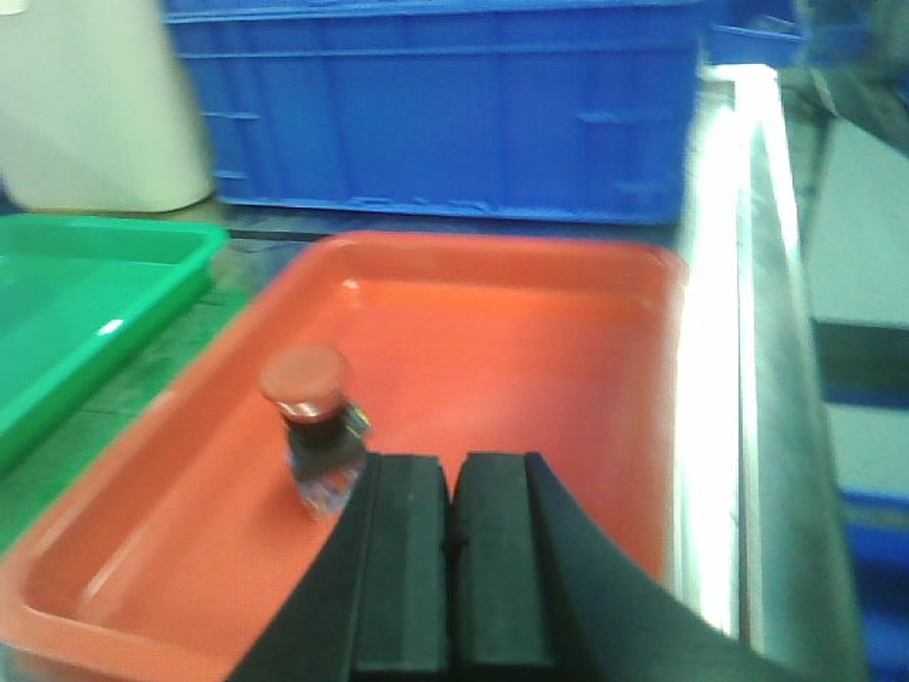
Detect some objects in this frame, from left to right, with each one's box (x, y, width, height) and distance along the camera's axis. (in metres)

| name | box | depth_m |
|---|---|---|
| orange plastic tray | [0, 233, 683, 449] | 0.319 |
| white plastic container | [0, 0, 213, 212] | 0.595 |
| green plastic tray | [0, 215, 227, 261] | 0.534 |
| blue plastic crate | [165, 0, 542, 223] | 0.504 |
| bottle with orange cap | [260, 345, 109, 168] | 0.304 |

